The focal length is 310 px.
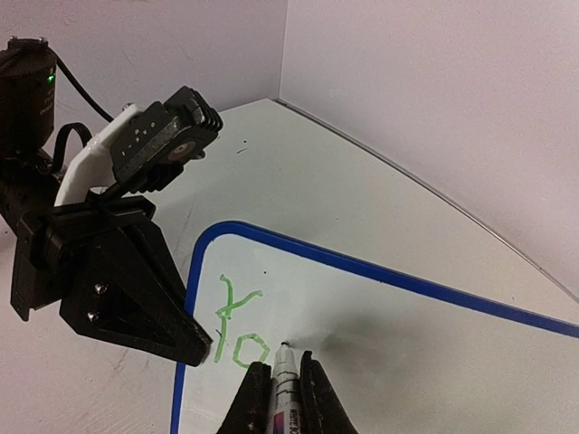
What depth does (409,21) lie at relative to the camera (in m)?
0.416

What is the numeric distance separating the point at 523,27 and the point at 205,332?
0.511 metres

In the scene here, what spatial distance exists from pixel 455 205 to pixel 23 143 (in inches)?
23.16

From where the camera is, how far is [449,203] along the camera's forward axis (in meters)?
0.502

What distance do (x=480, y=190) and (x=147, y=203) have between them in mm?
502

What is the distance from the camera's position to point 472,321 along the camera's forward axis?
0.370 ft

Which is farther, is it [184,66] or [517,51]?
[184,66]

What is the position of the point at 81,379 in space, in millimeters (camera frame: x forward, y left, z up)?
(229, 195, -157)

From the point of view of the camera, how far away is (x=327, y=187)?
475mm

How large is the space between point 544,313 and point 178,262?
1.659ft

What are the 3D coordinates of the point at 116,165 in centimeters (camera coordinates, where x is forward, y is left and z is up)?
(12.9, 7.7, 2.4)

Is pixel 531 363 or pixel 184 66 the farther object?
pixel 184 66

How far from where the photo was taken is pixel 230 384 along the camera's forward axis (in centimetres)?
14.8

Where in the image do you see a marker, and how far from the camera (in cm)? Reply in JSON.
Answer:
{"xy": [287, 378], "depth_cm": 8.3}

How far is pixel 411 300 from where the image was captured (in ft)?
0.392

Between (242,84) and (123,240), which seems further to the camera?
(242,84)

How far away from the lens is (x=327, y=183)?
479mm

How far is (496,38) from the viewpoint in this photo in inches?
12.85
